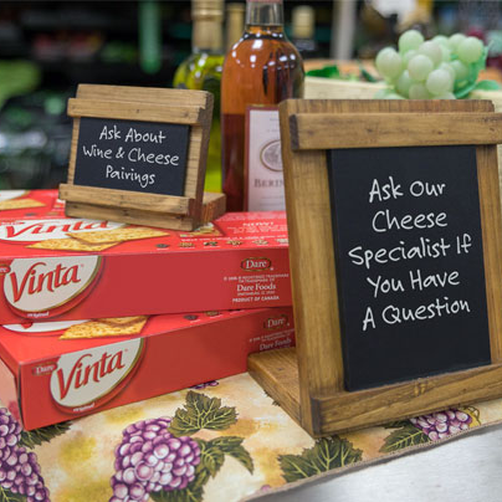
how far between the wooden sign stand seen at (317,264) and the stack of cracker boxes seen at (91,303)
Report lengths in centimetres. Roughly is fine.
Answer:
18 cm.
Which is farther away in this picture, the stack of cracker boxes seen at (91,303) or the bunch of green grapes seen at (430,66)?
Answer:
The bunch of green grapes.
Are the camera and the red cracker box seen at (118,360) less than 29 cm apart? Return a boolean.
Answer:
False
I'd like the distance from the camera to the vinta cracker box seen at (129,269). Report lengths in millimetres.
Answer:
621 mm.
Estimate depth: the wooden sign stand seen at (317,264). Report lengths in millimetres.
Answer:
544 mm.
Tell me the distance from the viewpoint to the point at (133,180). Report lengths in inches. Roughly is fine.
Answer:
28 in.
